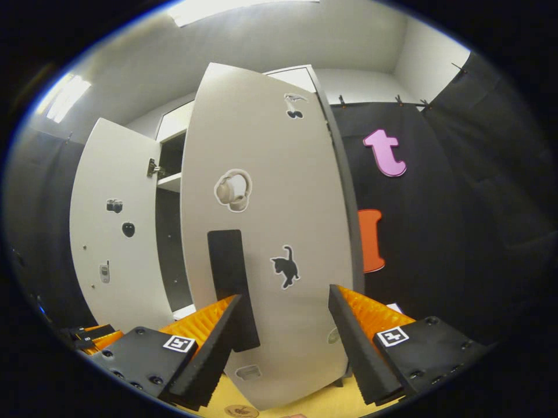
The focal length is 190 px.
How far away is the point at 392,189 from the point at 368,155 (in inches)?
8.12

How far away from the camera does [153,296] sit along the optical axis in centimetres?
35.5

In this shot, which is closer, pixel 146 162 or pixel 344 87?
pixel 146 162

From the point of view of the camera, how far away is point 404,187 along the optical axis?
0.681m

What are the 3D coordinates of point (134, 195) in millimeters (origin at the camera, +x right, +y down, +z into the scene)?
(-368, -41, 366)

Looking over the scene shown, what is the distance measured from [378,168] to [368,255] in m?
0.435

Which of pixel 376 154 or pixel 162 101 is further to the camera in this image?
pixel 162 101

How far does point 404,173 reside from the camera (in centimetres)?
69.0

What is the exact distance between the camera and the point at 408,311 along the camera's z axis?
1.901 feet

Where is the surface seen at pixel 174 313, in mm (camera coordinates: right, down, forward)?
(-316, 352, 406)

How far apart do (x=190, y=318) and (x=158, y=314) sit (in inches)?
17.29

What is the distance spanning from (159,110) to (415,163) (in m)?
2.226

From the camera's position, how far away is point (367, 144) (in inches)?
29.85

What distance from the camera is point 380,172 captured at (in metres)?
0.719

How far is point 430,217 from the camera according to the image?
62.6 cm

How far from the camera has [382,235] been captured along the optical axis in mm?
675

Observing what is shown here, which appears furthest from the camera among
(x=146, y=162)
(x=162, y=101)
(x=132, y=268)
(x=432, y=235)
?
(x=162, y=101)

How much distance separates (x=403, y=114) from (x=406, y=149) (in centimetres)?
28.5

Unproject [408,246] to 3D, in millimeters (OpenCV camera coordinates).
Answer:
(553, 178, 637)

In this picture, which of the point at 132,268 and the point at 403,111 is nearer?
the point at 132,268

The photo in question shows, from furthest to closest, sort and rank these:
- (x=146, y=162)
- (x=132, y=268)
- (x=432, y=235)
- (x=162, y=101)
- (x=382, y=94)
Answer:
(x=162, y=101)
(x=382, y=94)
(x=432, y=235)
(x=146, y=162)
(x=132, y=268)

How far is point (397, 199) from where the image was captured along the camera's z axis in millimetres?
682

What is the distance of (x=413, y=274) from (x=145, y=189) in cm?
104.9
